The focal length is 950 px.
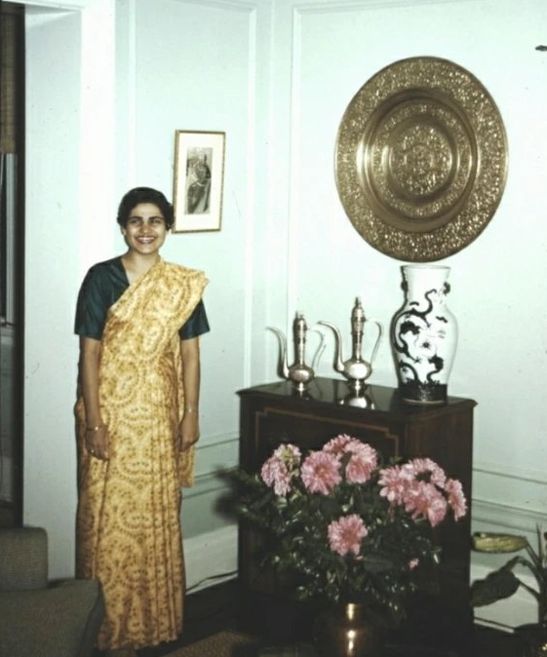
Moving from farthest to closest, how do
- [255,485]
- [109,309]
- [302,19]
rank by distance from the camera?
1. [302,19]
2. [109,309]
3. [255,485]

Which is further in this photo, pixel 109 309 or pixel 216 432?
pixel 216 432

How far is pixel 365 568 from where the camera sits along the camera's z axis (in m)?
2.04

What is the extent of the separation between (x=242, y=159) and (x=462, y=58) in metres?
1.04

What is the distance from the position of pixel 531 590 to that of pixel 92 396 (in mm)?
1677

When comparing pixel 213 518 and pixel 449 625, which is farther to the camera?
pixel 213 518

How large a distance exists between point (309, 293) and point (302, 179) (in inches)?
19.5

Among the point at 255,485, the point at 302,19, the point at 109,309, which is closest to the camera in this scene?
the point at 255,485

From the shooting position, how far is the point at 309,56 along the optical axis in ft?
13.4

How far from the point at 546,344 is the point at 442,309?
0.39 meters

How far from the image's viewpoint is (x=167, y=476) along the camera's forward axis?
134 inches

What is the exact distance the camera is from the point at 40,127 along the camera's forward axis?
3446 mm

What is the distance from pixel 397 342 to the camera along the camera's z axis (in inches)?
142

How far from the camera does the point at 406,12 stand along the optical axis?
3.73m

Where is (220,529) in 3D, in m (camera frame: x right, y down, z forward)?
(-0.23, 0.89, 4.21)

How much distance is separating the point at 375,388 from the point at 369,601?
1.80 metres

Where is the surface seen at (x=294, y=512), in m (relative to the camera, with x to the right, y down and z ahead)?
(0.05, 0.40, 2.10)

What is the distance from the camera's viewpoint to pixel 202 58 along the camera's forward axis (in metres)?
3.88

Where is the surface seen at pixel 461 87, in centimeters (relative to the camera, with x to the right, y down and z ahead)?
(71, -91, 359)

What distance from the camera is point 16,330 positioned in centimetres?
467

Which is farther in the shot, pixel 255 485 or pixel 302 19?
pixel 302 19

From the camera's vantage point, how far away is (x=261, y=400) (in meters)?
3.81

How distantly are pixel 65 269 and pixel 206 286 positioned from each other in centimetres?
63
